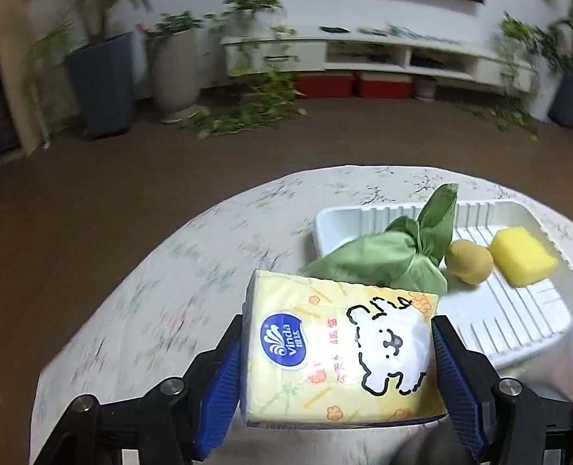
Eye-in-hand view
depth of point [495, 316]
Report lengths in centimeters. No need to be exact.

25 centimeters

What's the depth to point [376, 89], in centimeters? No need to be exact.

179 centimeters

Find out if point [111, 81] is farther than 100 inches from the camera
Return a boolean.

False

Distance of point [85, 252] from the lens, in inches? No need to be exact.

39 inches

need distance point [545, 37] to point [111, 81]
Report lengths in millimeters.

2743 millimeters

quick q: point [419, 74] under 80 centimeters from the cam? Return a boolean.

False

